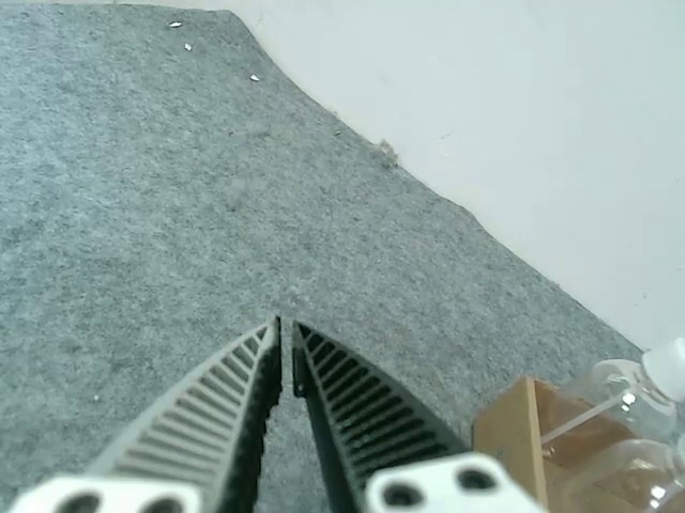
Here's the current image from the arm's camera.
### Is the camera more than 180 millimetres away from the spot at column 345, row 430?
No.

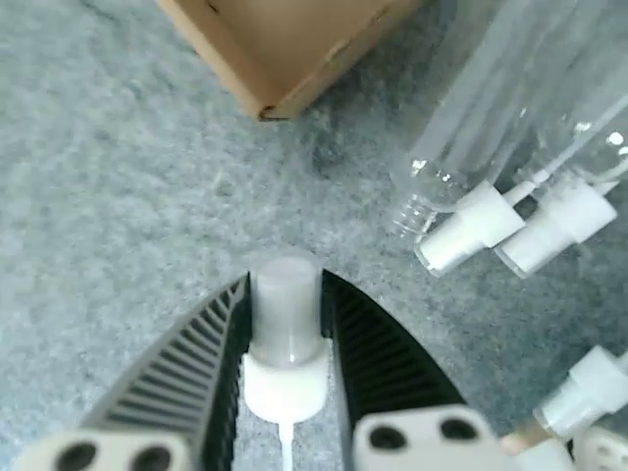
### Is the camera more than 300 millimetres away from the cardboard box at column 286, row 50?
No.

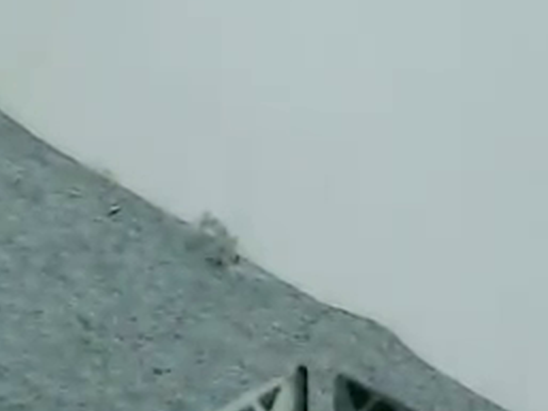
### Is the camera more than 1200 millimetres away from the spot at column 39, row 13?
No.

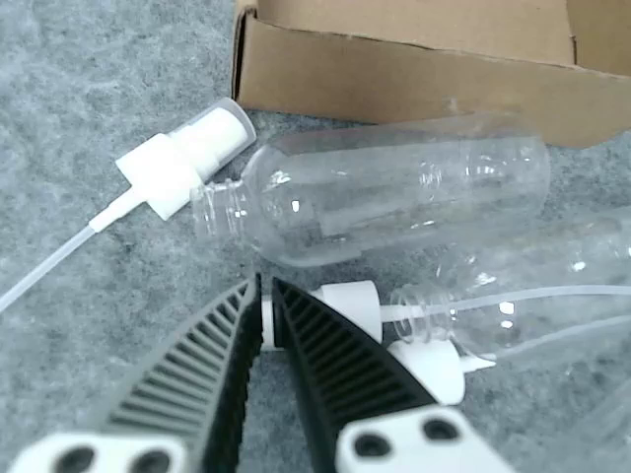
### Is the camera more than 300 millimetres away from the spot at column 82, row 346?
No.

